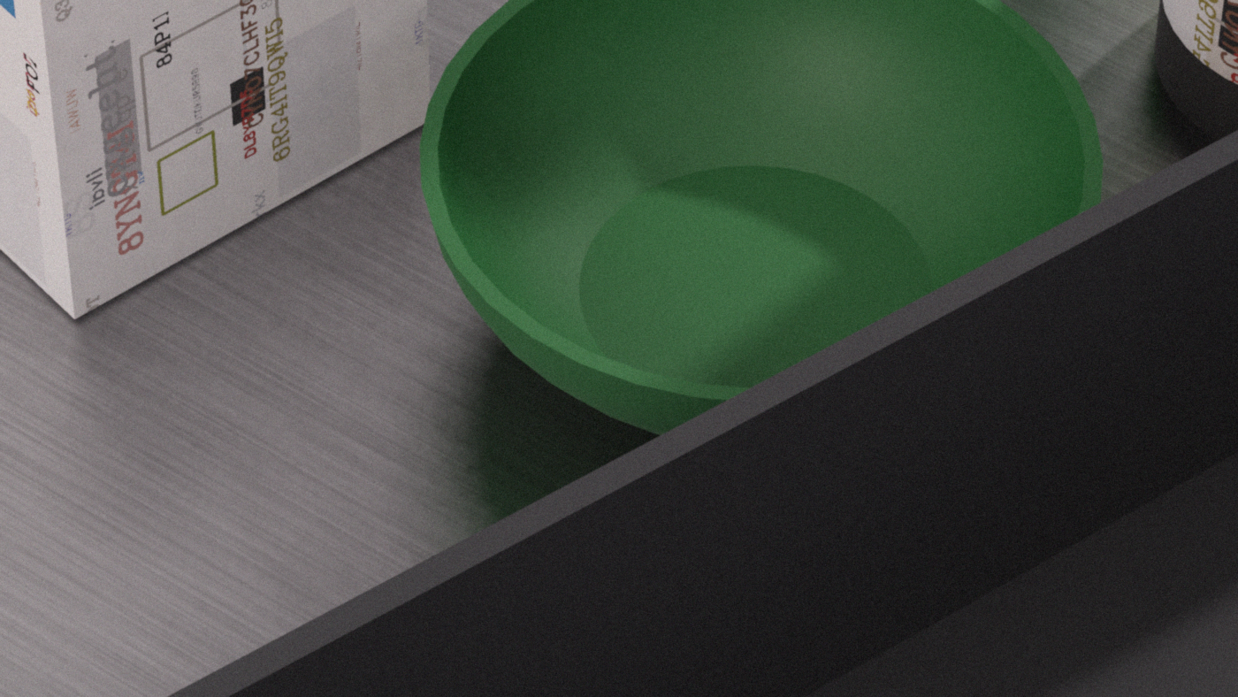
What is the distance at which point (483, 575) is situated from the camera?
2.223 feet

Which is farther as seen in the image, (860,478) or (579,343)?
(579,343)

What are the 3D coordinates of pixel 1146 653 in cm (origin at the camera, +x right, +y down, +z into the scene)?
(8.3, 4.8, 75.9)

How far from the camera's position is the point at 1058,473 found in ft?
2.485

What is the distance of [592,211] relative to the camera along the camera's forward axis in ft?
2.700

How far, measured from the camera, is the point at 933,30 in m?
0.824

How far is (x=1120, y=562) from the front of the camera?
30.38 inches

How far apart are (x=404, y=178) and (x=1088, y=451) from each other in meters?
0.143

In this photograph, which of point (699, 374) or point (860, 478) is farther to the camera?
point (699, 374)

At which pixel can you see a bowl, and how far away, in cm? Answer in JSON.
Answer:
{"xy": [737, 179], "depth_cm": 83.1}

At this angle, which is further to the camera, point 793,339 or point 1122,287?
point 793,339

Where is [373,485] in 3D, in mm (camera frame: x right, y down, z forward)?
(-40, 22, 786)

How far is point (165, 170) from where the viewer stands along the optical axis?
2.639 feet

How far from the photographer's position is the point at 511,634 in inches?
27.21

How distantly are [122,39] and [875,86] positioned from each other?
0.136 m

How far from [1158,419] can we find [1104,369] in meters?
0.024

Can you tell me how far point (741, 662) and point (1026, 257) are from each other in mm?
76

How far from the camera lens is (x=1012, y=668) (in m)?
0.756
